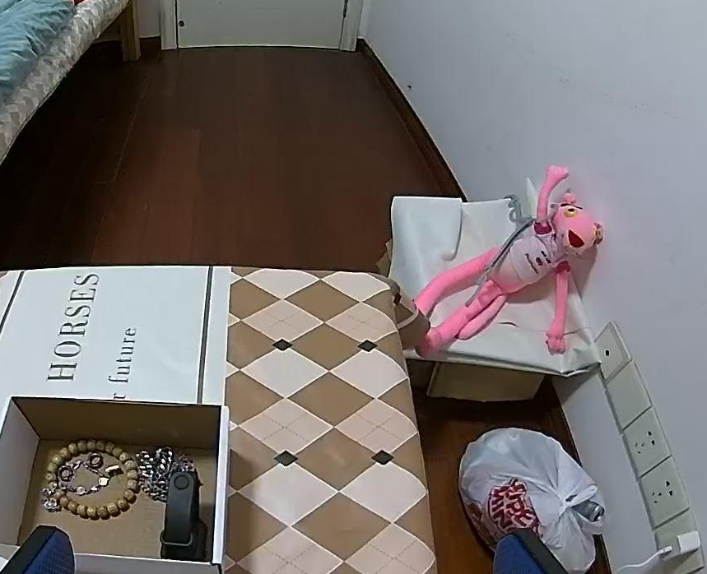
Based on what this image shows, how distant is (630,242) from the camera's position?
770 mm

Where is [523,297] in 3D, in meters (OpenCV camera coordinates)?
(0.330, 0.010, 0.955)

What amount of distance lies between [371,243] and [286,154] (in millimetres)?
476

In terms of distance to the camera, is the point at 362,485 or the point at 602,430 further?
the point at 602,430

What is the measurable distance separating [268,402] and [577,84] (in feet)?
2.79

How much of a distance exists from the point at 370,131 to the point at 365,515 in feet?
5.24

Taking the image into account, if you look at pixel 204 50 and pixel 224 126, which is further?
pixel 204 50

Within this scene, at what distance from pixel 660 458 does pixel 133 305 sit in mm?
773

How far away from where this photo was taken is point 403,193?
1532 mm

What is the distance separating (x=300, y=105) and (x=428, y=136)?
521 millimetres

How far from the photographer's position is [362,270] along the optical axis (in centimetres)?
126.1

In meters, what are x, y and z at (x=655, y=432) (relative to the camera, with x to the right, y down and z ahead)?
(0.491, 0.202, 0.684)

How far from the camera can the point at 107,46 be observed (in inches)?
80.15

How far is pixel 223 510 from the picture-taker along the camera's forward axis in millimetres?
297

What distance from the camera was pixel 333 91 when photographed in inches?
79.11

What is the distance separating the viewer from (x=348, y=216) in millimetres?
1402

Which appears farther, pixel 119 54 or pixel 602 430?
pixel 119 54

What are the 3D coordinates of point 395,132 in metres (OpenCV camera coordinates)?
(0.164, -0.572, 1.817)

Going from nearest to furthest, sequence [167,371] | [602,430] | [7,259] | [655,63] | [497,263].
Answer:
[167,371] < [655,63] < [602,430] < [497,263] < [7,259]

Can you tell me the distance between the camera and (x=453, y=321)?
866 mm

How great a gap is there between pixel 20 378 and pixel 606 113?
96.2 centimetres

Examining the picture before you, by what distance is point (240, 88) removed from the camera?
1922 millimetres

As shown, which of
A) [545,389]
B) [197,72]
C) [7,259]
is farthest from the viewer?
[197,72]
